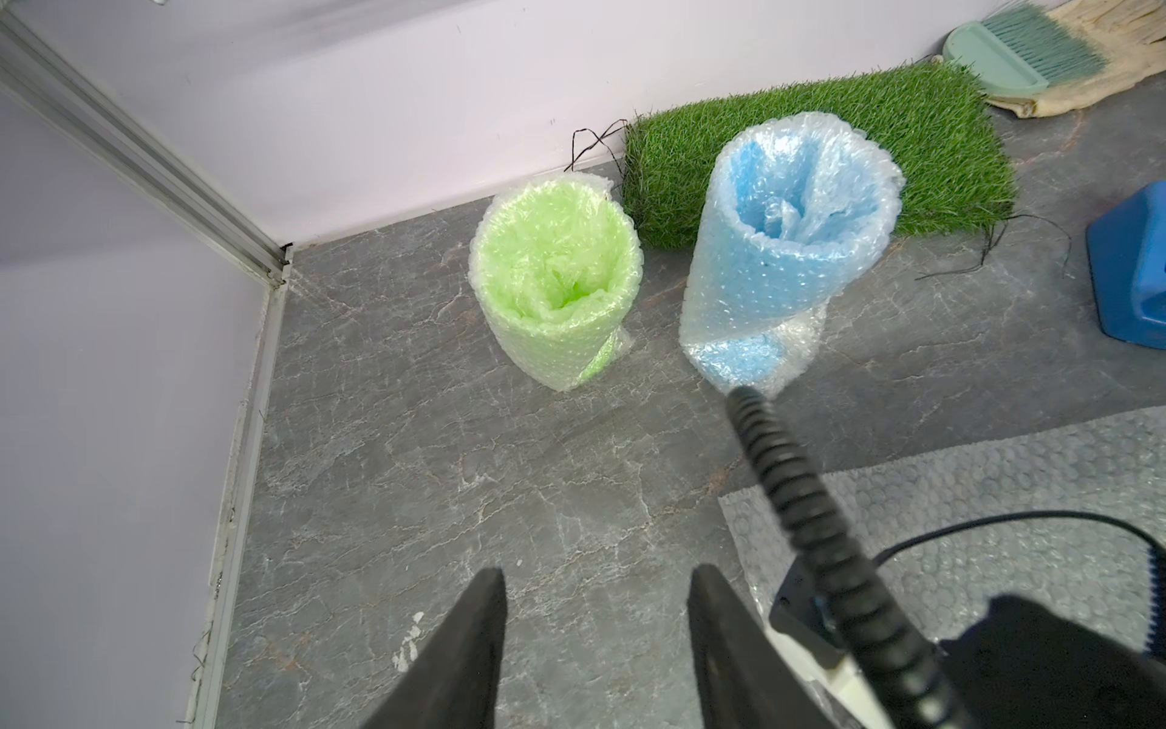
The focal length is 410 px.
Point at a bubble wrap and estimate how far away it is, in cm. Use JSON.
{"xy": [803, 206], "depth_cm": 23.0}
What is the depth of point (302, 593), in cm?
33.9
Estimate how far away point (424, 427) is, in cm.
38.4
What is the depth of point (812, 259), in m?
0.20
